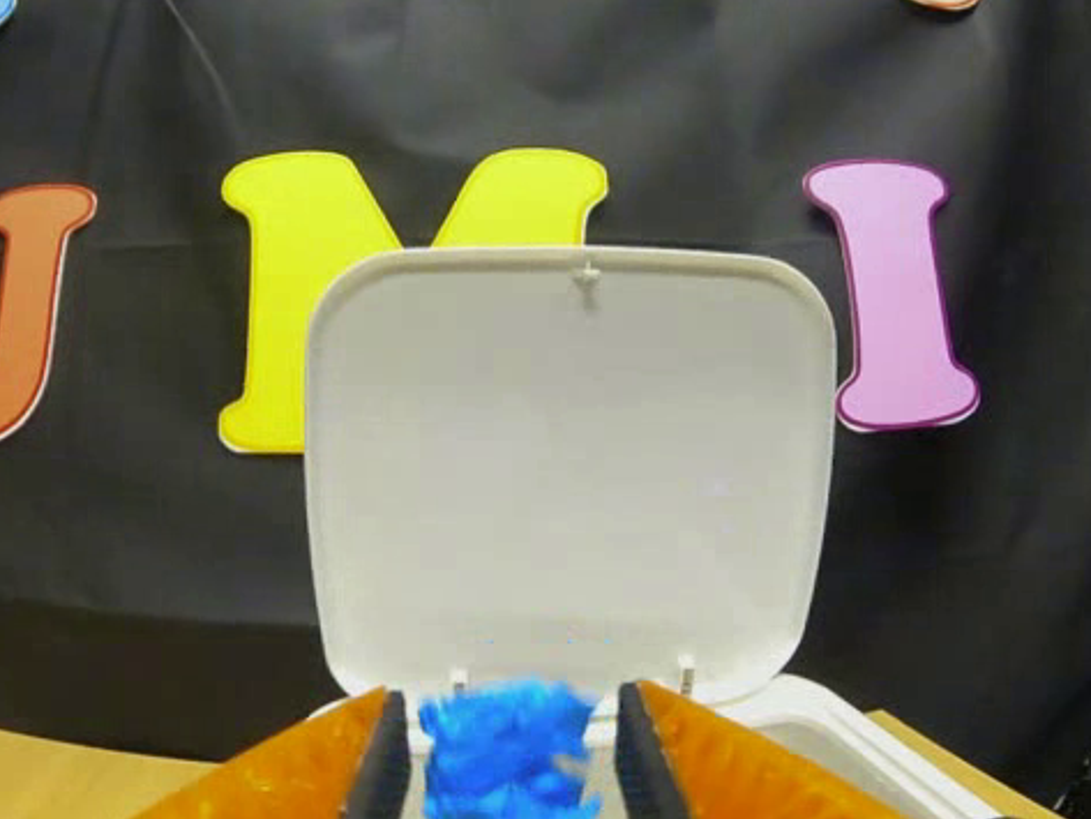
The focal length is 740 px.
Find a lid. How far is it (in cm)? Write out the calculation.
Location: (566, 393)
Endpoints: (306, 468), (830, 476)
Size in pixels = √((830 − 306)² + (476 − 468)²) = 524 px
Physical size ≈ 19.4 cm
Depth = focal length × physical size ÷ size in pixels = 740 × 19.4 ÷ 524 = 27.4 cm
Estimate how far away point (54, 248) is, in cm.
60.6
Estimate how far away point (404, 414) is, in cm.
25.1
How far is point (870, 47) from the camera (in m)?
0.71
